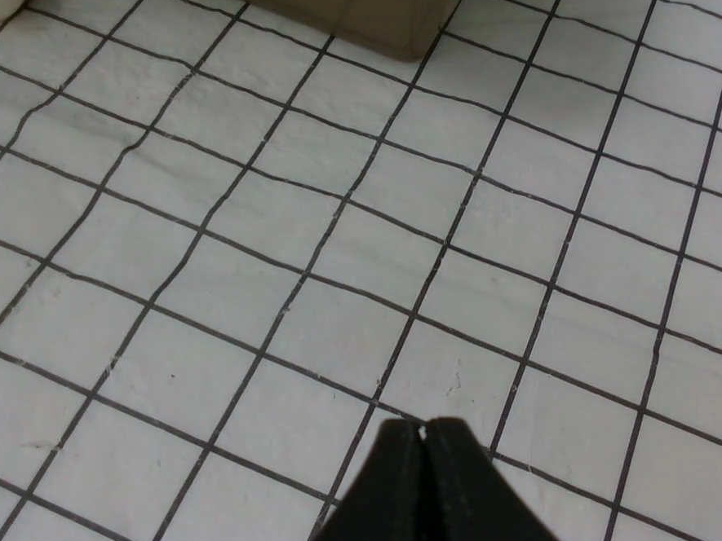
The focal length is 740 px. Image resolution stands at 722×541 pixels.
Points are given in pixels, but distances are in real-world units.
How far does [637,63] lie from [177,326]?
0.264 m

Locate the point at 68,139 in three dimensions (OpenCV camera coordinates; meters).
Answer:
(-0.129, -0.058, 0.337)

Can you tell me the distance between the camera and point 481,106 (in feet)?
1.176

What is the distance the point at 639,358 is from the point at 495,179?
0.102m

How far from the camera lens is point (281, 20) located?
0.380 m

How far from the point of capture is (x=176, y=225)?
1.040ft

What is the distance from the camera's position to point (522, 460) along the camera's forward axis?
273 millimetres

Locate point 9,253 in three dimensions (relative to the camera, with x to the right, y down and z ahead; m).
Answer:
(-0.141, -0.007, 0.307)

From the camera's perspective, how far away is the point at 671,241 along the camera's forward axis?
1.064 feet

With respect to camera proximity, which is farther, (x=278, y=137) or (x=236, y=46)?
(x=236, y=46)

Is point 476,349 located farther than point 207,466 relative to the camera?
Yes

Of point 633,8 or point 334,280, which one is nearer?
point 334,280

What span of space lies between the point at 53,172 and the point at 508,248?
0.652ft

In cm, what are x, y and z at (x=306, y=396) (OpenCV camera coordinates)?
(-2.1, 4.8, 28.1)

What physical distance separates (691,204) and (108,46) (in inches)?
11.24

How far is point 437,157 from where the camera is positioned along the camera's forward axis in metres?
0.341

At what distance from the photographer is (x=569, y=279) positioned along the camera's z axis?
0.312 metres

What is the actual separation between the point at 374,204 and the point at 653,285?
4.95 inches

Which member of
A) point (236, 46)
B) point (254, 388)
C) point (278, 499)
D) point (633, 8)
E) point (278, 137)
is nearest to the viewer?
point (278, 499)

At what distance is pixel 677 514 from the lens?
264mm

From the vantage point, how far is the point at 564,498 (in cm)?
26.6

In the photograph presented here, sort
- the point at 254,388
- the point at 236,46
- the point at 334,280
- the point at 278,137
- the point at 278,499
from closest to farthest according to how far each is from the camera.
the point at 278,499
the point at 254,388
the point at 334,280
the point at 278,137
the point at 236,46

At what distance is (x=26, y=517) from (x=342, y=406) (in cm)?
11.3
